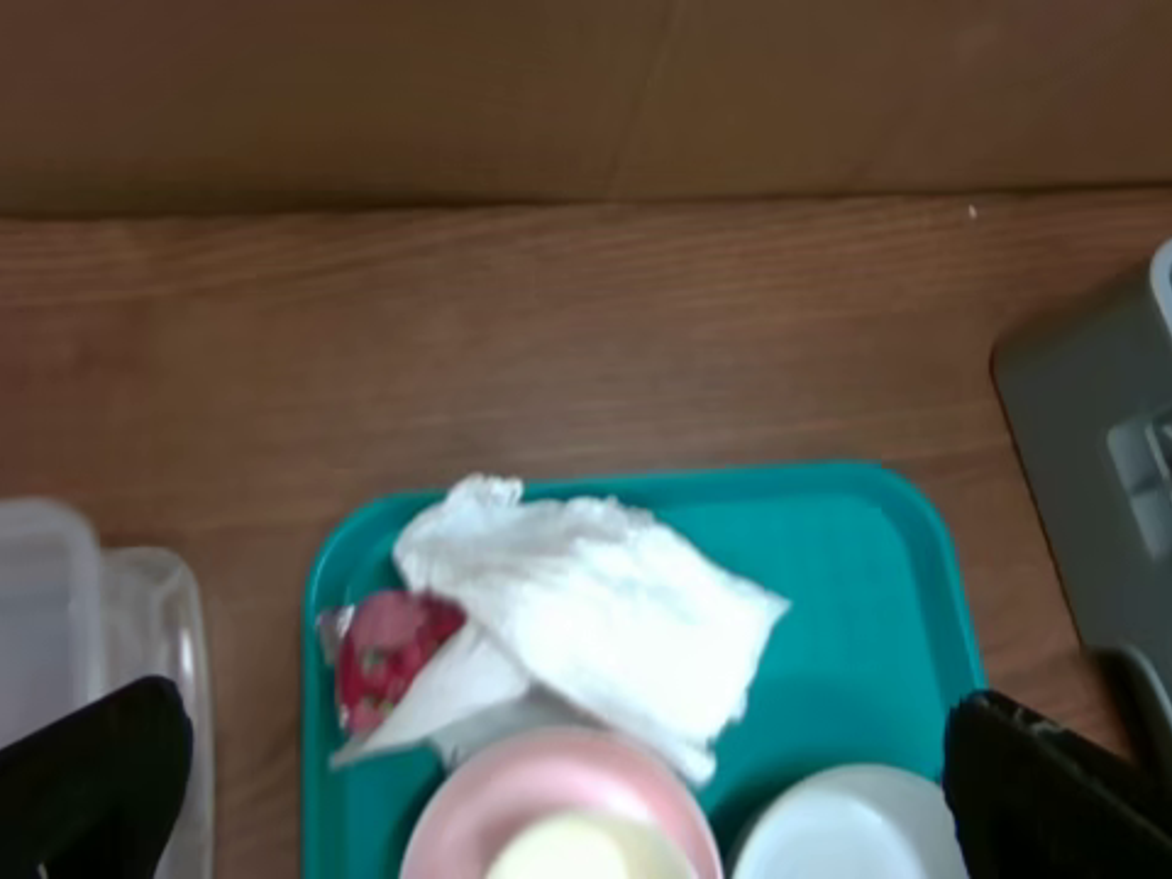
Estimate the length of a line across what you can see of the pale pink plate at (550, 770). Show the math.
True span ≈ 9.9 cm
Opposite edges: (430, 803), (694, 803)
Span in the image = 694 - 430 = 264 px
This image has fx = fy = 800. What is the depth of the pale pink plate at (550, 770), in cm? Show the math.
Depth = focal length × true span / span in the image = 800 × 9.9 / 264 = 30.0 cm
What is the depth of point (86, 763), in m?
0.076
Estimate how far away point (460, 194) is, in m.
0.408
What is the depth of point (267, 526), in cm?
36.3
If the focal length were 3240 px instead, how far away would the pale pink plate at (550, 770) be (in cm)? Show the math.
Depth = focal length × true span / span in the image = 3240 × 9.9 / 264 = 121.5 cm
